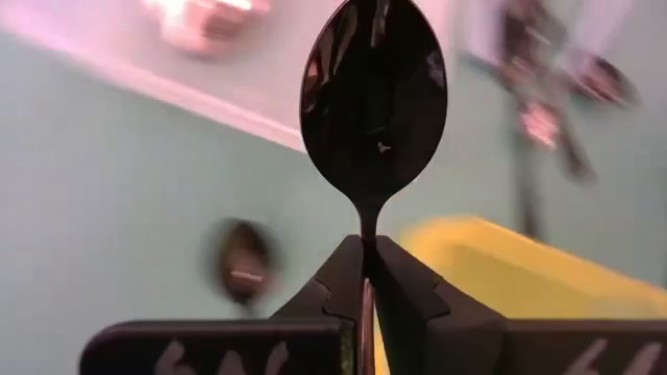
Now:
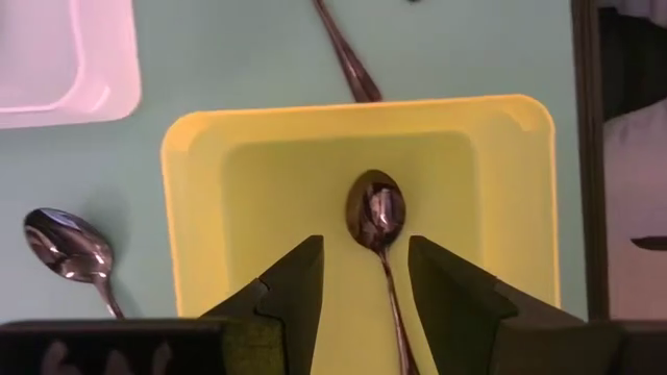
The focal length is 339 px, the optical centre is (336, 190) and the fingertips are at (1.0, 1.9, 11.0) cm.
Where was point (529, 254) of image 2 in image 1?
out of view
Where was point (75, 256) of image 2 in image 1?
[242, 269]
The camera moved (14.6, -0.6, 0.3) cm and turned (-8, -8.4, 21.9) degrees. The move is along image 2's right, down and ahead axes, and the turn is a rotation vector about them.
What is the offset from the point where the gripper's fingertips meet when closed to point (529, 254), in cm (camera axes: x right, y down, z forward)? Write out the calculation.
Match in image 1: out of view, so can't triangulate
Estimated depth: about 19.0 cm
Right of the camera: about 11.0 cm
Down from the camera: about 3.6 cm
From the fingertips = (right, down, depth) - fingertips = (11.0, 3.6, 19.0) - (1.0, 1.9, 11.0) = (10.0, 1.7, 8.0) cm
Between the fingers? no
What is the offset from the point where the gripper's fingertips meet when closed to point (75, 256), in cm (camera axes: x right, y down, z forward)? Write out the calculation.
Match in image 1: (242, 269)
Lens distortion: small
With the camera's turn undone = (242, 269) rotated by (8, 8.4, -21.9) degrees = (320, 239)
Parallax in x = 320 - 75 = 245 px
Pixels from centre = 320 - 336 = -16 px
Depth = (focal length * move right - pixels from centre * move ahead) / parallax = (339 * 14.6 - (-16) * 0.3) / 245 = (4949.4 - (-4.8)) / 245 = 4954.2 / 245 = 20.2 cm
Right of the camera: about -15.8 cm
Down from the camera: about 4.0 cm
From the fingertips = (right, down, depth) - fingertips = (-15.8, 4.0, 20.2) - (1.0, 1.9, 11.0) = (-16.8, 2.1, 9.2) cm
Between the fingers? no
